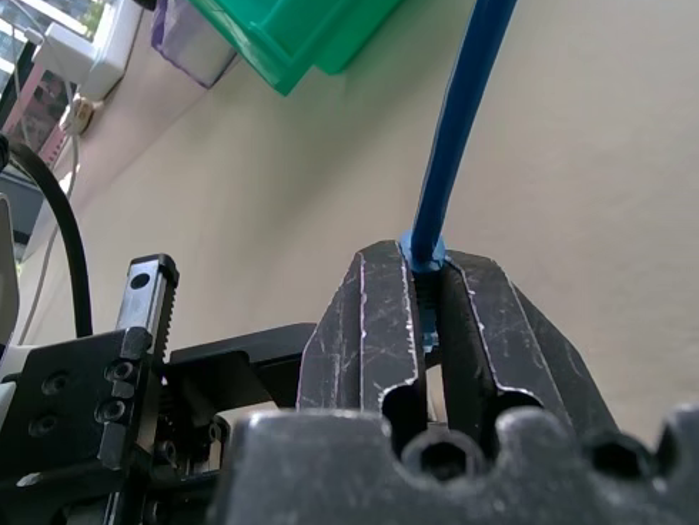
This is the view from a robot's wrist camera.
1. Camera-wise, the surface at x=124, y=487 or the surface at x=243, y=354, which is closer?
surface at x=124, y=487
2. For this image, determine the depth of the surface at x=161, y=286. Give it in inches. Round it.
6
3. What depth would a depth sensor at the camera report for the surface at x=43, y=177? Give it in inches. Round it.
7
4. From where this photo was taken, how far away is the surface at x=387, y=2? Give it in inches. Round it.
9
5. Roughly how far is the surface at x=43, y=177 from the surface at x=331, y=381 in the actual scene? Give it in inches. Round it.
6
